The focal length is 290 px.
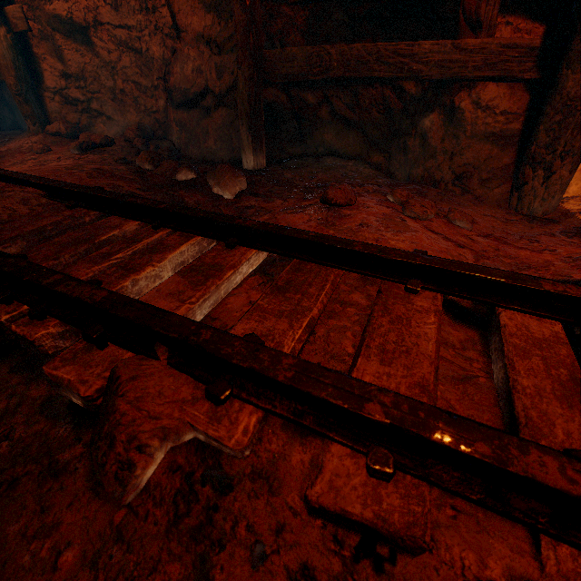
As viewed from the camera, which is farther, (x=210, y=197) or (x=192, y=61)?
(x=192, y=61)

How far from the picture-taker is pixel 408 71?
234 cm

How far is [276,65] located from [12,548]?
3418 millimetres

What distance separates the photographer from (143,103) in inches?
166

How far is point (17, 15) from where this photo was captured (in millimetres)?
3645

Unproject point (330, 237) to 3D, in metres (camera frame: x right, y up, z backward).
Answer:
(0.18, 0.24, -1.31)

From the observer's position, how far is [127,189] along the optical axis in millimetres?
2311

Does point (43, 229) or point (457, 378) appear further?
point (43, 229)

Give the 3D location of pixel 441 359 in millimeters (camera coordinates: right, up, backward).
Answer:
(509, -234, -978)

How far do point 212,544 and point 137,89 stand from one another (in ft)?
17.4

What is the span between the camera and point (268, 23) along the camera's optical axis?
2975 mm

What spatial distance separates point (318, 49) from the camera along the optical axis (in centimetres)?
251

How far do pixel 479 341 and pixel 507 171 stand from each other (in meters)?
1.97

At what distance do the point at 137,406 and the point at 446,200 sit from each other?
8.43 feet

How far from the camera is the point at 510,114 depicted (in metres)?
2.23

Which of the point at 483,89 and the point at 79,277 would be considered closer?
the point at 79,277

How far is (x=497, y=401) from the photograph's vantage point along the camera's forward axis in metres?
0.85

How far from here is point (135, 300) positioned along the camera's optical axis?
0.93 metres

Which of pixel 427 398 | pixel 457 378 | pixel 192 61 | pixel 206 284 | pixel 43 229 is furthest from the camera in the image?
pixel 192 61

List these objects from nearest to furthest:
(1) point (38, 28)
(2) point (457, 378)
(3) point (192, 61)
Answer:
(2) point (457, 378) → (3) point (192, 61) → (1) point (38, 28)

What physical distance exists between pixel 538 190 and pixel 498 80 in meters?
0.87

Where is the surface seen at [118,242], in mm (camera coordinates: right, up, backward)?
(-852, 236, -1438)

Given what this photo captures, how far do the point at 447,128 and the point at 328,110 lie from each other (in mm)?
1370
